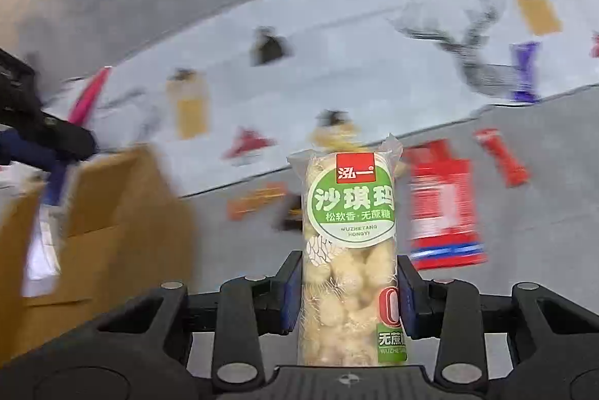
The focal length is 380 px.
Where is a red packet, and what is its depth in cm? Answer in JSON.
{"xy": [445, 236], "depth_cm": 35.7}
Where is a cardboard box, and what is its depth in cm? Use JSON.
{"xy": [128, 232], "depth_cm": 31.1}
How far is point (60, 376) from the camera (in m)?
0.044
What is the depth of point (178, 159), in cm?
60.5
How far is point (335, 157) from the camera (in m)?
0.156
